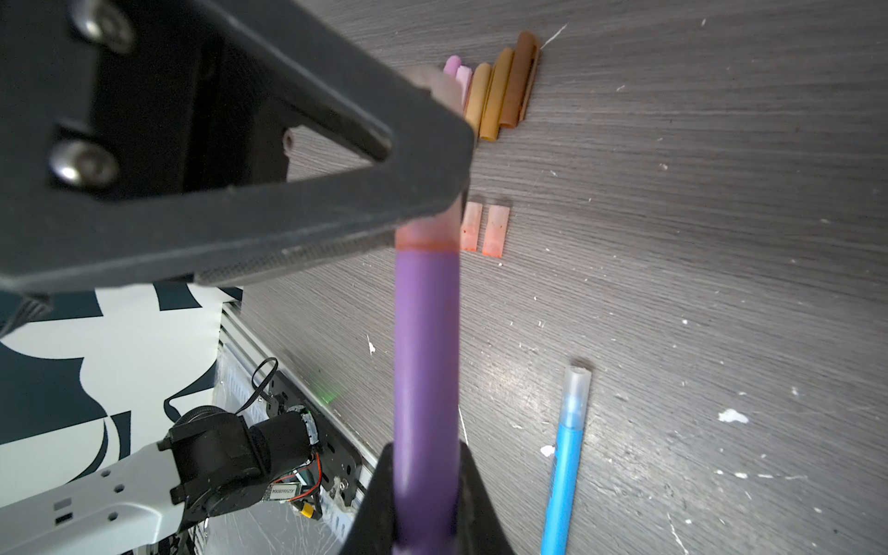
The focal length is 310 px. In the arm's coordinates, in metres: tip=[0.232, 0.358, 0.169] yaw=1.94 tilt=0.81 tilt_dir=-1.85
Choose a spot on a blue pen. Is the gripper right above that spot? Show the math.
Blue pen: pixel (578, 376)
Spot straight below the gripper: (576, 358)
Error right in the picture ≈ 0.004 m
Error up in the picture ≈ -0.009 m
Picture right, in the arm's axes = (cos(yaw), sin(yaw)) = (cos(1.94), sin(1.94)) = (-0.361, 0.933)
Picture up, in the arm's axes = (-sin(yaw), cos(yaw)) = (-0.933, -0.361)
Move = error right · picture right + error up · picture up = 0.004 · (-0.361, 0.933) + (-0.009) · (-0.933, -0.361) = (0.007, 0.007) m
Target = tip + move = (0.232, 0.358) + (0.007, 0.007) = (0.239, 0.365) m
Distance to move = √(0.007² + 0.007²) = 0.010 m
Lined up (within 0.02 m)? 0.010 < 0.02, so yes
